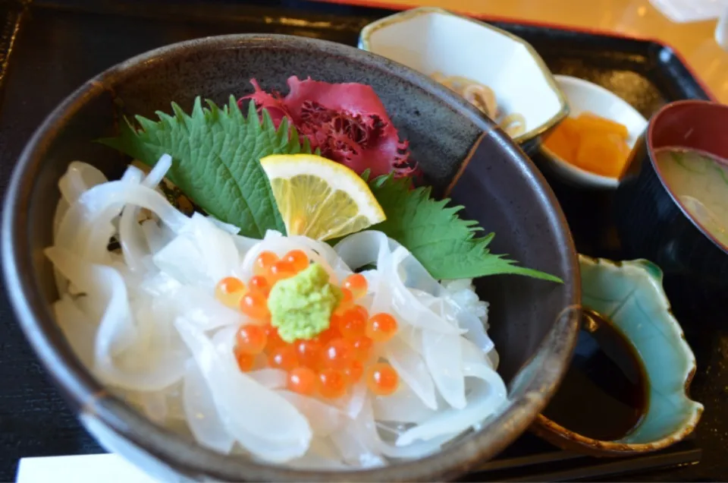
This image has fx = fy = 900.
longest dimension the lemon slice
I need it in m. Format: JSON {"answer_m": 0.044}
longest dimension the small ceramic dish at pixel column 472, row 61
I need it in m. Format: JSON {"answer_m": 0.099}
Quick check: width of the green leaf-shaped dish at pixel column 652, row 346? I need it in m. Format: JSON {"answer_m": 0.071}
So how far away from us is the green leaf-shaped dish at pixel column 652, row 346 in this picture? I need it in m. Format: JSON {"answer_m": 0.341}
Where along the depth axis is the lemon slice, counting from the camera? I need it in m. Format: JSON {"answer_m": 0.300}
